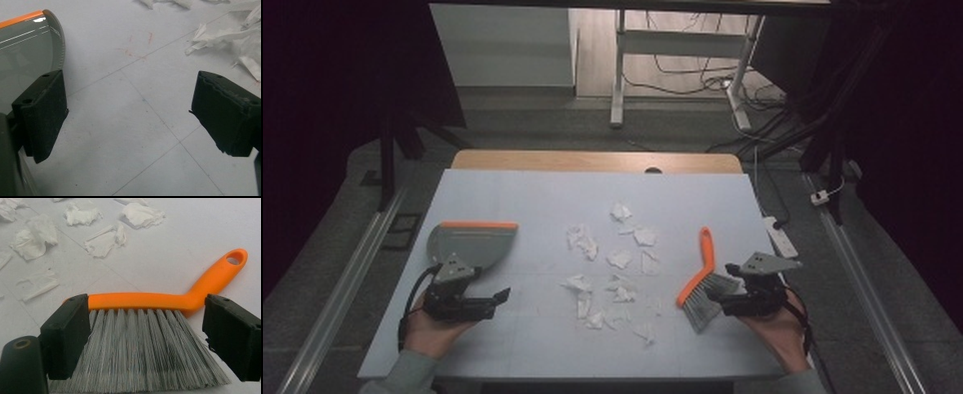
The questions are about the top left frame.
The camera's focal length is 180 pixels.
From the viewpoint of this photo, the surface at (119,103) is 16.9 cm away.
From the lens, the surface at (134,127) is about 16.0 cm away.
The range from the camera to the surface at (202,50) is 21.5 cm.
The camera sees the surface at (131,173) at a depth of 14.1 cm.
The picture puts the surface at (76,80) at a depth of 17.5 cm.
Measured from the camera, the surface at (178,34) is 22.4 cm away.
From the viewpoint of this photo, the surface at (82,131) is 15.2 cm away.
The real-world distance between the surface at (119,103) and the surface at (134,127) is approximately 2.7 cm.
